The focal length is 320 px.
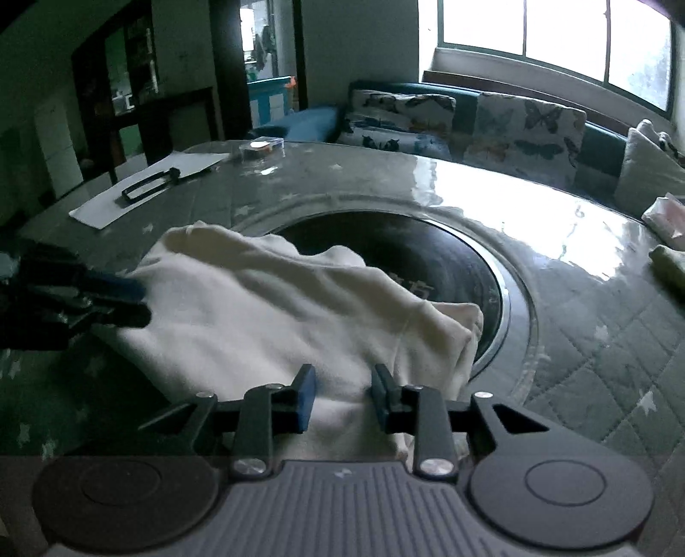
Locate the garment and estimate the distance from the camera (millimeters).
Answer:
[266, 309], 212 millimeters

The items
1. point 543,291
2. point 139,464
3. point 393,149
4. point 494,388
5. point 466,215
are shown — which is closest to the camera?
point 139,464

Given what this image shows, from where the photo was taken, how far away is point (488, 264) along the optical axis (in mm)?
270

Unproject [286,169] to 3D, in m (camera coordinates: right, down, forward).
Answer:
(-0.088, -0.198, 0.461)

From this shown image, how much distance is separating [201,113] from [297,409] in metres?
2.97

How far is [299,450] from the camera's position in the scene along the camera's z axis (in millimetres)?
127

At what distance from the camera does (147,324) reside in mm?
188

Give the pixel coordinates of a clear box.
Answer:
(261, 148)

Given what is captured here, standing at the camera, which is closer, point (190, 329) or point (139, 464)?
point (139, 464)

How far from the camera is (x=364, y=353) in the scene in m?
0.17

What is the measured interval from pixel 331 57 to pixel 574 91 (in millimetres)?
1759

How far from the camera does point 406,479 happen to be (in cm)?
5.2

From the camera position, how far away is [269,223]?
0.33 meters

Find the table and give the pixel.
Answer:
[600,342]

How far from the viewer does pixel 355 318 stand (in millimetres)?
202

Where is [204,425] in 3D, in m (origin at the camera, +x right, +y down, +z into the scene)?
(-0.035, 0.032, 0.070)

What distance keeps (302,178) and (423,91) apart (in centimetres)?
155.5

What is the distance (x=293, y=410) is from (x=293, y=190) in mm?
356

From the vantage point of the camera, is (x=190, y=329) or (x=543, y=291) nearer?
(x=190, y=329)

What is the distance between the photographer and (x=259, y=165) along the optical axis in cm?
48.5
